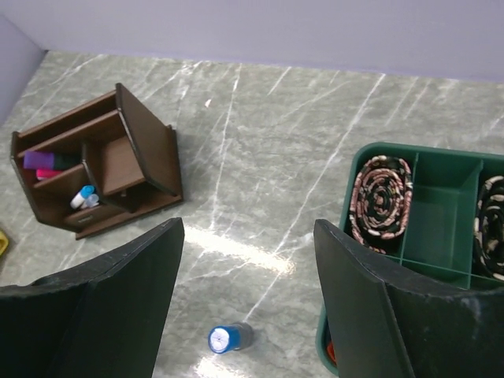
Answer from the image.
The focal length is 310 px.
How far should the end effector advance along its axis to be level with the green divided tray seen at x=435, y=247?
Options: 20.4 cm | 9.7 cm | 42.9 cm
9.7 cm
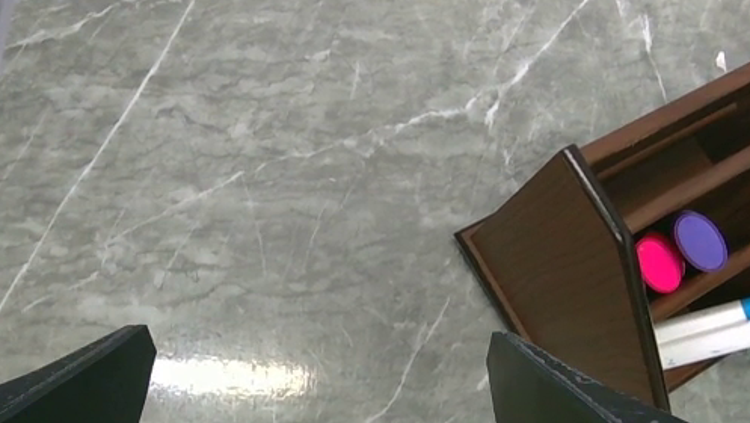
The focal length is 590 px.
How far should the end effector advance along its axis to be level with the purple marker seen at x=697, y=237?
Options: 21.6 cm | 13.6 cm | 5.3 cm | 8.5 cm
8.5 cm
